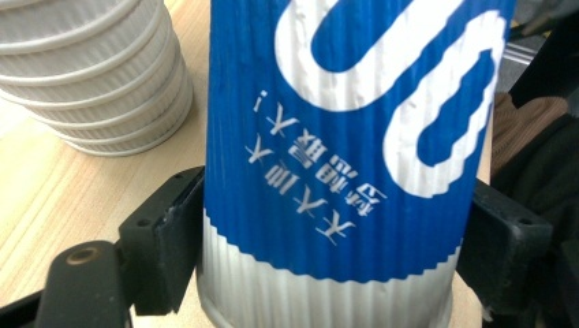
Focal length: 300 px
<question>How far is the spot at pixel column 92, row 189 to the ribbed blue cup @ column 340, row 157 (inches)? Return JSON.</question>
<answer>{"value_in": 6.0}</answer>
<question>For this photo, is the spot at pixel column 369, row 304 or the spot at pixel column 23, row 294 closer to the camera? Return JSON.</question>
<answer>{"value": "spot at pixel column 369, row 304"}</answer>
<question>Depth to the spot at pixel column 516, row 267, please. Use inches. Return JSON.</question>
<answer>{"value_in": 2.5}</answer>
<question>Work out how much farther the spot at pixel column 47, row 18 lies from the camera than the spot at pixel column 354, row 302 does. Use inches. Return JSON.</question>
<answer>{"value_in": 1.2}</answer>
<question>From the camera, how far is the spot at pixel column 92, row 189 (inches)? Return JSON.</question>
<answer>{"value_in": 5.9}</answer>
